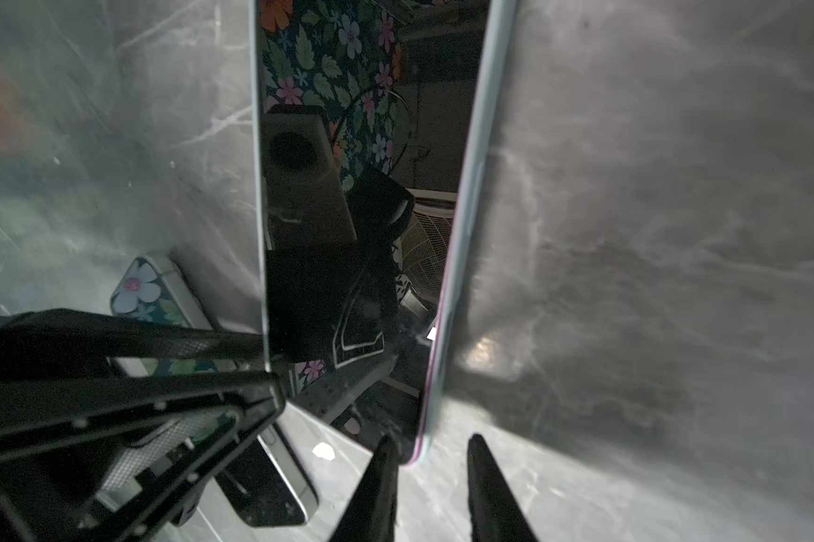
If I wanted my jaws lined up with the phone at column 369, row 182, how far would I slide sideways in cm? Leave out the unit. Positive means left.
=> 1.7
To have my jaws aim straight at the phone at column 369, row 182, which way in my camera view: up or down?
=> up
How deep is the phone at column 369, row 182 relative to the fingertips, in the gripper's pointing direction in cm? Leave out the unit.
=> 3.7
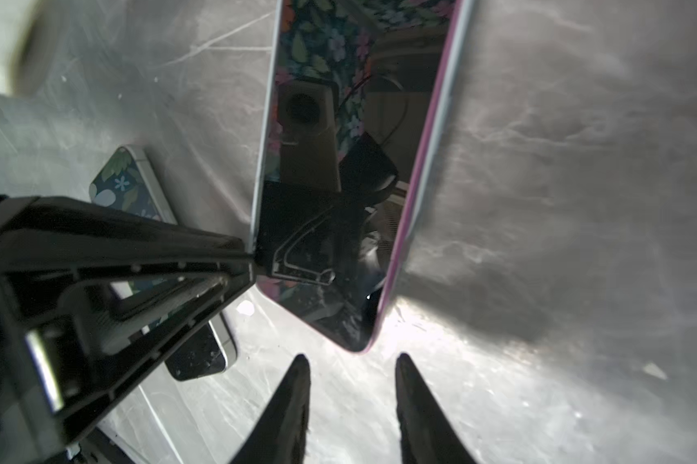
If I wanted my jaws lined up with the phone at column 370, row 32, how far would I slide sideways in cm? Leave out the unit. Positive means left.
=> -1.0
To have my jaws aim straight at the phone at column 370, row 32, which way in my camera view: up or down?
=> up
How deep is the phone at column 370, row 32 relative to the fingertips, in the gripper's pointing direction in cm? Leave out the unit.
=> 6.0
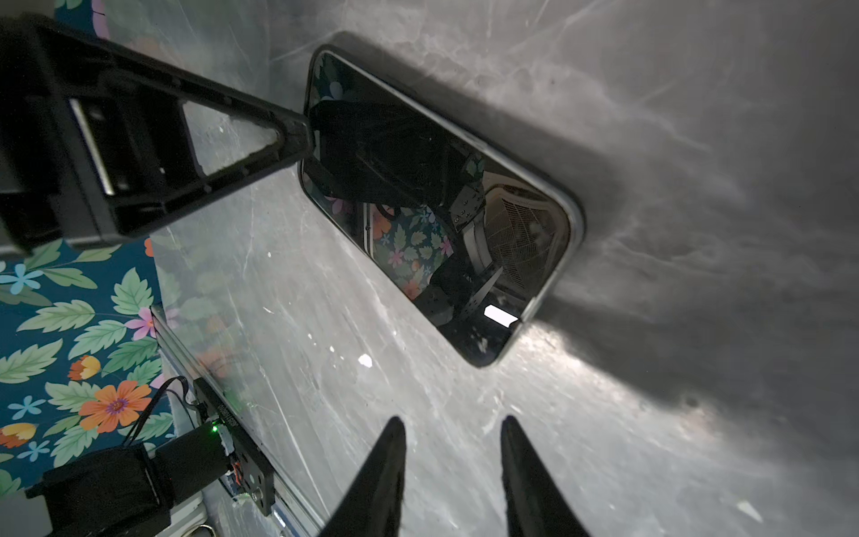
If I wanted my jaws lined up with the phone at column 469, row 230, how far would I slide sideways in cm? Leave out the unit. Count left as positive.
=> -1.0
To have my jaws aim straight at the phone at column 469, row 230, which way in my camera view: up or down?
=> up
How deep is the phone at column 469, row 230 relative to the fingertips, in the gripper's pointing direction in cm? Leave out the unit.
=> 4.6
